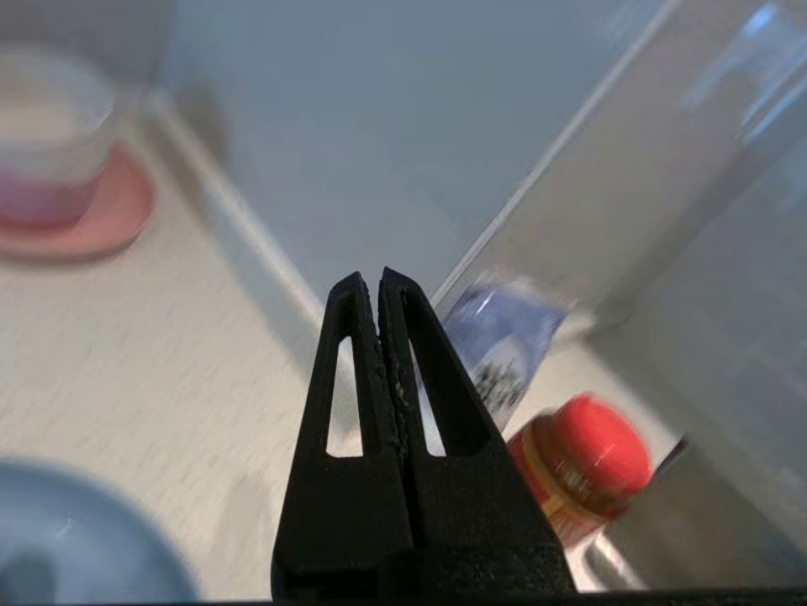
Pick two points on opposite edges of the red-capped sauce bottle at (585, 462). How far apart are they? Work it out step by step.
Actual size ≈ 7.9 cm
Opposite edges: (555, 410), (617, 517)
Size in the image = √((617 − 555)² + (517 − 410)²) = 124 px
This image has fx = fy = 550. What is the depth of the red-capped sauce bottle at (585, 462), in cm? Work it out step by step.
Depth = focal length × actual size / size in the image = 550 × 7.9 / 124 = 35.0 cm
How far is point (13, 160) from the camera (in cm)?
39.0
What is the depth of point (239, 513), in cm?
34.3
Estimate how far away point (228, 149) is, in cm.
49.8
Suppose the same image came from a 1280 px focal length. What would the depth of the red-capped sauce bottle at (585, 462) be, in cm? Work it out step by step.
Depth = focal length × actual size / size in the image = 1280 × 7.9 / 124 = 81.5 cm
